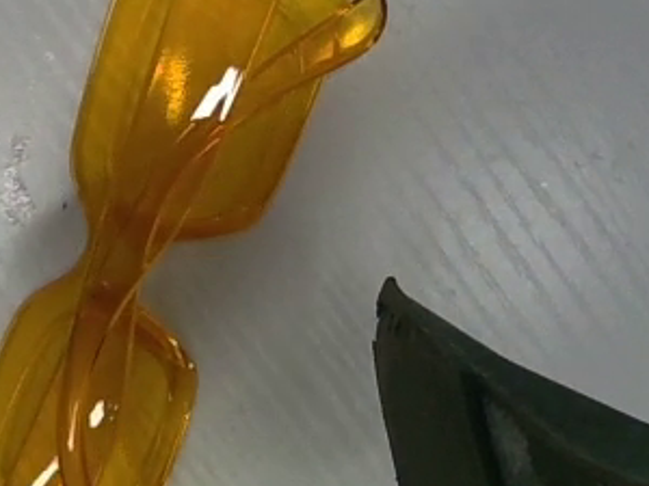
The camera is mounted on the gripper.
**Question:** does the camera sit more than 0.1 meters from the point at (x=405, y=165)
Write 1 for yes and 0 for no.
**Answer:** 1

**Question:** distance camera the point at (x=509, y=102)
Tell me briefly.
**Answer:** Roughly 0.180 meters.

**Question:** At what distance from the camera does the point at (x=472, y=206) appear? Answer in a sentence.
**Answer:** It's about 0.183 meters away.

